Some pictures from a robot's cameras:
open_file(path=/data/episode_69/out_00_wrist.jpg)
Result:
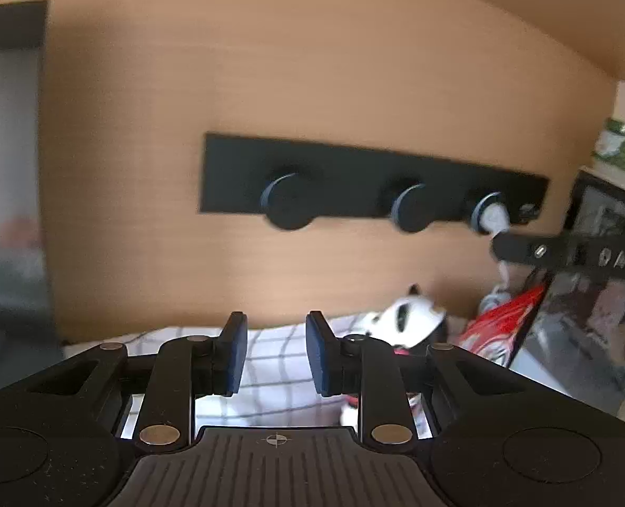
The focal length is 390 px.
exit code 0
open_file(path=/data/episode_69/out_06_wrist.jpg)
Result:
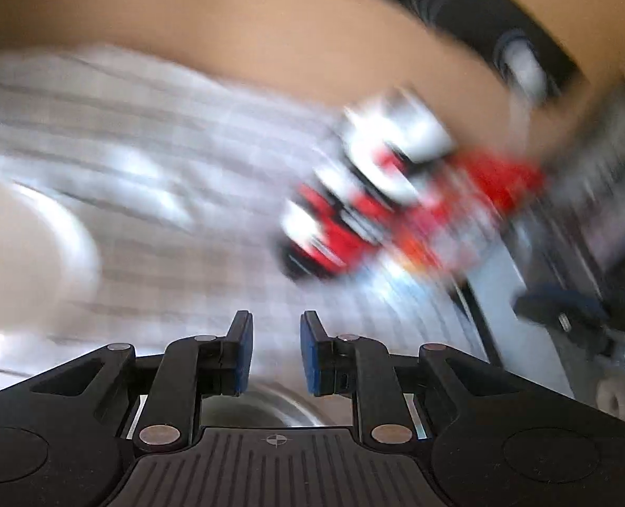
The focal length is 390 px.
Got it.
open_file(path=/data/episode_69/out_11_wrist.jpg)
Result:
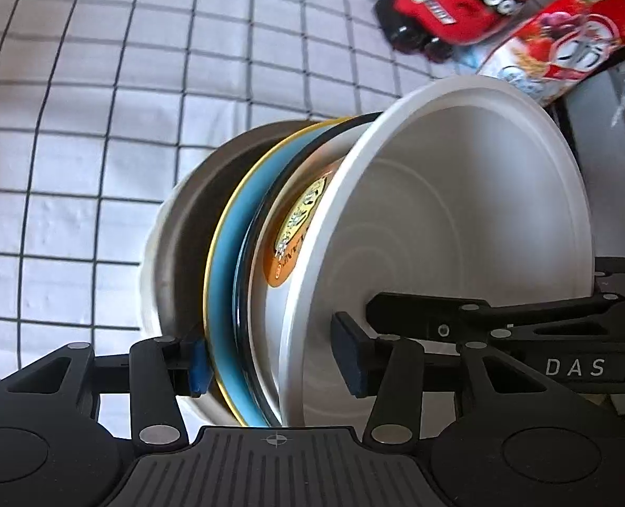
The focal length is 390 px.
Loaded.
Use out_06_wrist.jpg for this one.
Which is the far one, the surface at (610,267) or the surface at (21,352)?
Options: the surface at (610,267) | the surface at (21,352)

the surface at (610,267)

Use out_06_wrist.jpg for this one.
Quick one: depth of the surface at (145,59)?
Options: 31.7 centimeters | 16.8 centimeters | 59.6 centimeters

31.7 centimeters

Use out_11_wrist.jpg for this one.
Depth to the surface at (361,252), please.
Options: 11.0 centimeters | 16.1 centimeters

16.1 centimeters

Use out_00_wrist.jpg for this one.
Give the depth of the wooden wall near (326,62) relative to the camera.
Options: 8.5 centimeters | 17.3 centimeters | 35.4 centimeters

35.4 centimeters

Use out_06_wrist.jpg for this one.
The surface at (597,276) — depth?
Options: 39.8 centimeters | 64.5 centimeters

39.8 centimeters

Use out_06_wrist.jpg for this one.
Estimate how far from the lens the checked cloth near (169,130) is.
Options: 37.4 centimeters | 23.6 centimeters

37.4 centimeters

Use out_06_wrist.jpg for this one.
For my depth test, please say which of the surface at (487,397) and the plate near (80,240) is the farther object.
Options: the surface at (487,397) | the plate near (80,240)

the plate near (80,240)

